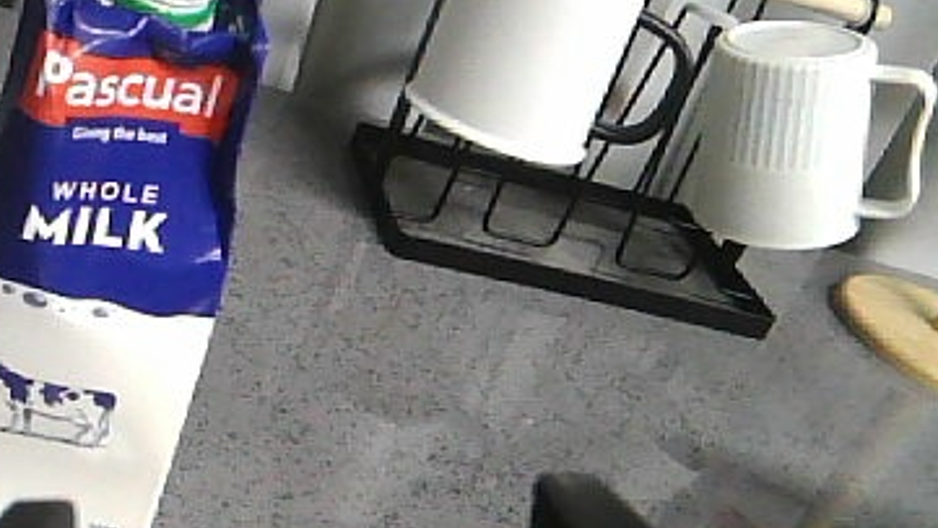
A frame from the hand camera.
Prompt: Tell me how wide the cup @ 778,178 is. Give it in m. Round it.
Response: About 0.11 m across.

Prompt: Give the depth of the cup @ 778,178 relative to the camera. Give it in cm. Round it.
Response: Roughly 64 cm from the viewpoint.

